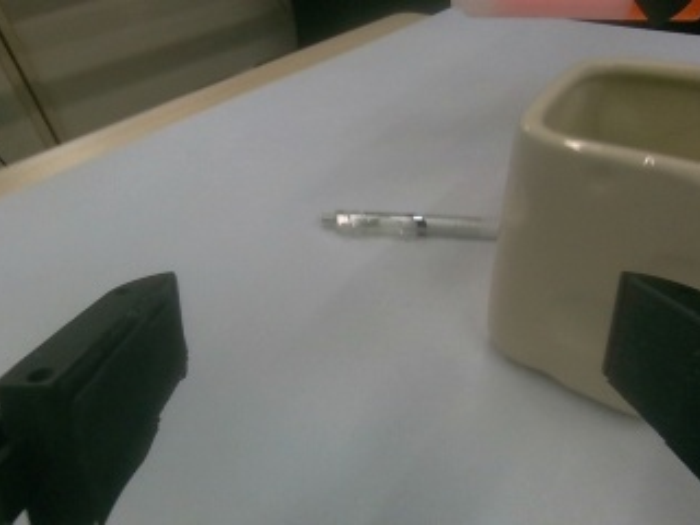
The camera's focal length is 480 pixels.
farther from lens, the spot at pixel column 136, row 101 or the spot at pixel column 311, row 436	the spot at pixel column 136, row 101
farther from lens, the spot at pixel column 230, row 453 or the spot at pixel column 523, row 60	the spot at pixel column 523, row 60
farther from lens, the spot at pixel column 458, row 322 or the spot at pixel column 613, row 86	the spot at pixel column 458, row 322
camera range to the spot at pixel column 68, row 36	1.254 m
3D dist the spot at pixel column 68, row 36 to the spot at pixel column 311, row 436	1.465 m
